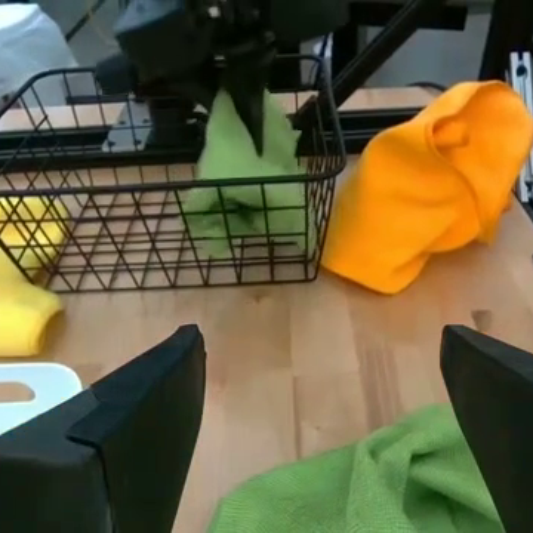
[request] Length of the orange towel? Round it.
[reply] It comes to about 19 cm.
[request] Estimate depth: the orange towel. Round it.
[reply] 36 cm, roughly.
